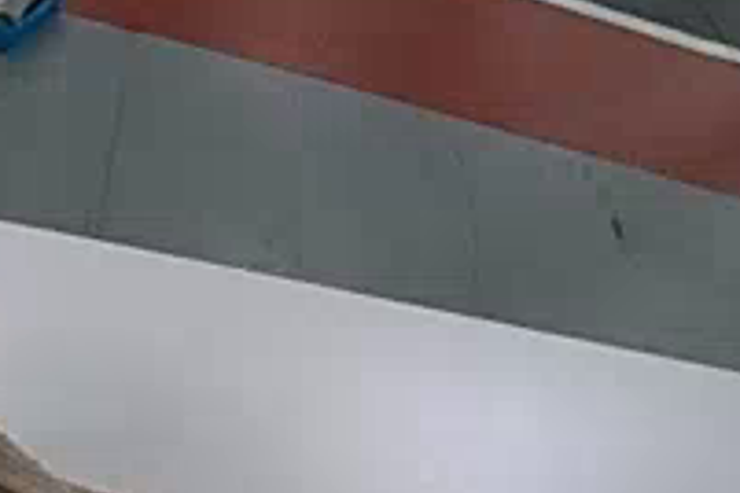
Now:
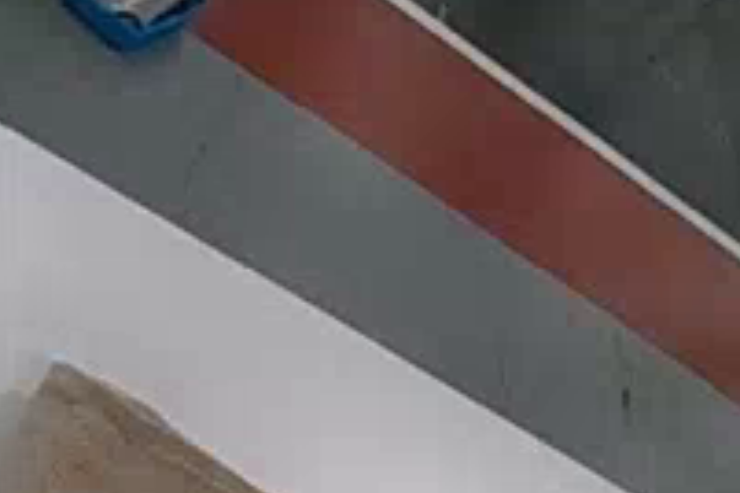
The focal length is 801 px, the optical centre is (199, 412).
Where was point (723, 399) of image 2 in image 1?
[717, 197]
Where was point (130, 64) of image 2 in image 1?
[14, 61]
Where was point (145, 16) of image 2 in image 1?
[15, 12]
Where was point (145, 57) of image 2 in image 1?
[26, 49]
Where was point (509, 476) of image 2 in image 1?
[414, 359]
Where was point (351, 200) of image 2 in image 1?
[276, 123]
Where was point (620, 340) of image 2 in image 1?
[593, 173]
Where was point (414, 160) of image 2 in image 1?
[329, 62]
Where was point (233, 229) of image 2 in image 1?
[165, 192]
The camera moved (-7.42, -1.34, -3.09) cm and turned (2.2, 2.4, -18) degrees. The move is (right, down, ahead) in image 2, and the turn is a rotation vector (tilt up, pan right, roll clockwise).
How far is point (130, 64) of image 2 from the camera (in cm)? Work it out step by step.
Same point in image 1: (14, 61)
Lens distortion: small
Corrected for the turn = (14, 61) rotated by (-2.2, -2.4, 18) degrees = (95, 50)
Parallax in x = 95 − 130 = -35 px
Pixels from centre = 95 − 199 = -104 px
Depth = (focal length × move right − pixels from centre × move ahead) ÷ parallax = (801 × (-7.42) − (-104) × (-3.09)) ÷ (-35) = (-5943.42 − 321.36) ÷ (-35) = -6264.78 ÷ (-35) = 179.0 cm
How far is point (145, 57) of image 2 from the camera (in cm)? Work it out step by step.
Same point in image 1: (26, 49)
Lens distortion: small
Corrected for the turn = (26, 49) rotated by (-2.2, -2.4, 18) degrees = (110, 42)
Parallax in x = 110 − 145 = -35 px
Pixels from centre = 110 − 199 = -89 px
Depth = (focal length × move right − pixels from centre × move ahead) ÷ parallax = (801 × (-7.42) − (-89) × (-3.09)) ÷ (-35) = (-5943.42 − 275.01) ÷ (-35) = -6218.43 ÷ (-35) = 177.7 cm
